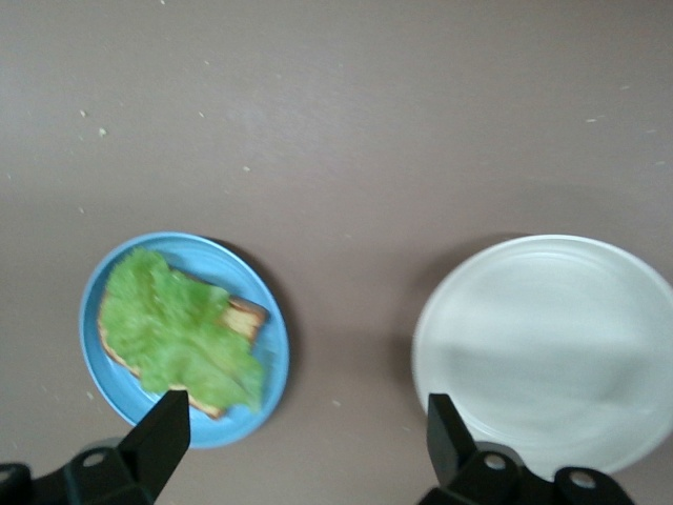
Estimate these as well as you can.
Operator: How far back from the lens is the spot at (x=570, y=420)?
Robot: about 32.5 cm
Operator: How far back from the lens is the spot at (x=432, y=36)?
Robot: about 31.0 cm
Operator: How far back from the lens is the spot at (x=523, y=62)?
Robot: about 30.1 cm
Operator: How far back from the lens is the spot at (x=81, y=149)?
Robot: about 37.3 cm
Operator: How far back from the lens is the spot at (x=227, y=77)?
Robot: about 34.1 cm
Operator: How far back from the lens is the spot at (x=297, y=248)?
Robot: about 35.2 cm
